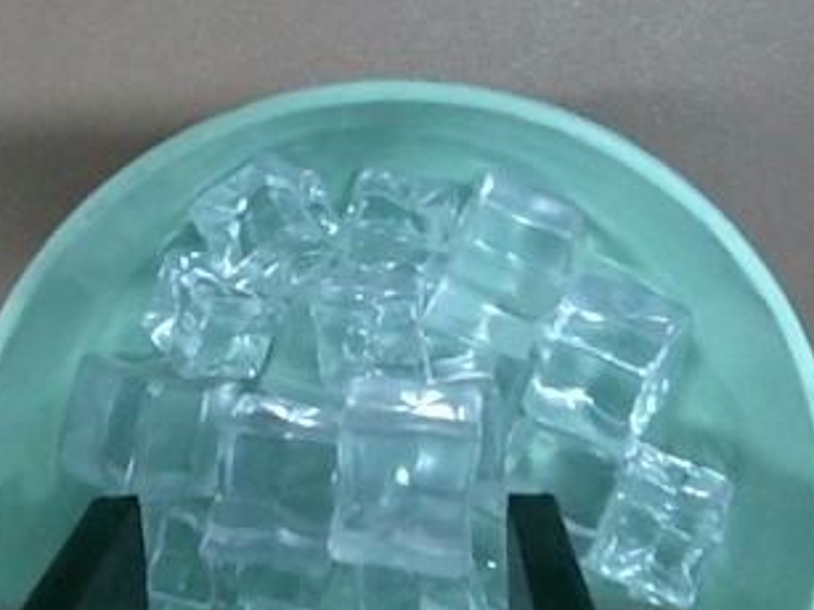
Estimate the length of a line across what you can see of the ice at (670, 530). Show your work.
Actual size ≈ 1.9 cm
Opposite edges: (607, 504), (712, 548)
Size in pixels = √((712 - 607)² + (548 - 504)²) = 114 px
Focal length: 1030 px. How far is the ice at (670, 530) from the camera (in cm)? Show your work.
Distance from the camera = focal length · actual size / size in pixels = 1030 · 1.9 / 114 = 17.2 cm
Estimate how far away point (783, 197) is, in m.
0.203
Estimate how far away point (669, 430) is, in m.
0.179
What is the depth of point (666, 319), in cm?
17.4
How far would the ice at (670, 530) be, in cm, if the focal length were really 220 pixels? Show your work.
Distance from the camera = focal length · actual size / size in pixels = 220 · 1.9 / 114 = 3.7 cm
